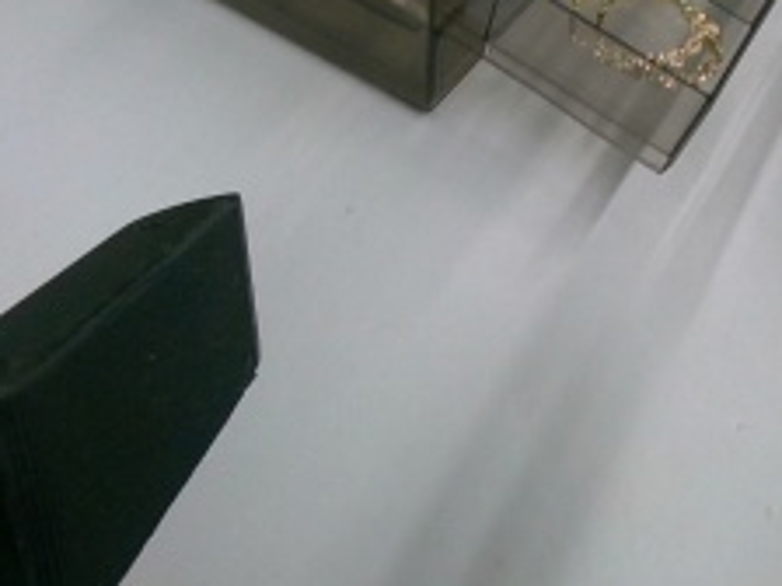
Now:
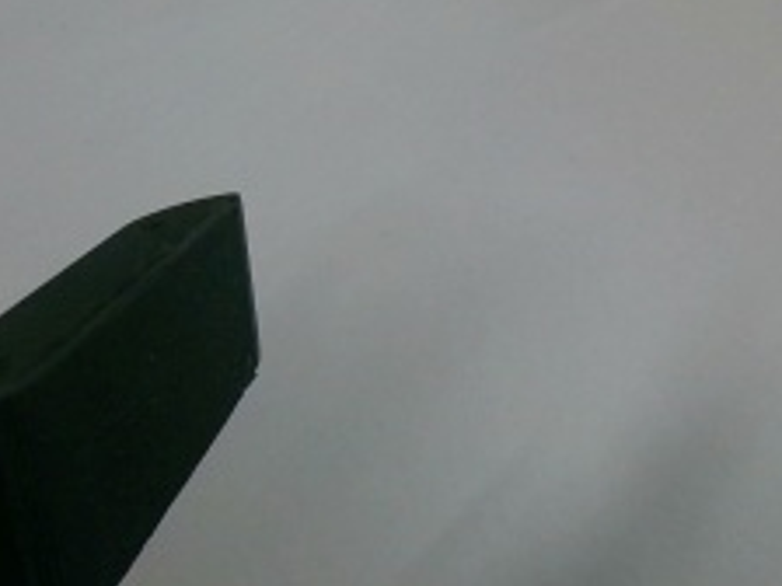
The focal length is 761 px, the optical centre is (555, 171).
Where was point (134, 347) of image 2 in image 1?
on the gripper
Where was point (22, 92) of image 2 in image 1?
out of view
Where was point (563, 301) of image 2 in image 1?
out of view
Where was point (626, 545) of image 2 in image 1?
out of view
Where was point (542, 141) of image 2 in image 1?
[456, 523]
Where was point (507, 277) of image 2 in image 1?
out of view
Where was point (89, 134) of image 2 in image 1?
out of view
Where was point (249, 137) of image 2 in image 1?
out of view
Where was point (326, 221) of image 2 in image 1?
out of view
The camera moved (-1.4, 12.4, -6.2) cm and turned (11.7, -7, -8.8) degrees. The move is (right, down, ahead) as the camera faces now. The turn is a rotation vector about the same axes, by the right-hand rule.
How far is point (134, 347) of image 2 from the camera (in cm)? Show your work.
In image 1: it moves with the camera, so can't triangulate
Estimated depth ≈ 6.7 cm
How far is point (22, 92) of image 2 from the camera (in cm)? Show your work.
In image 1: out of view, so can't triangulate
Estimated depth ≈ 19.9 cm
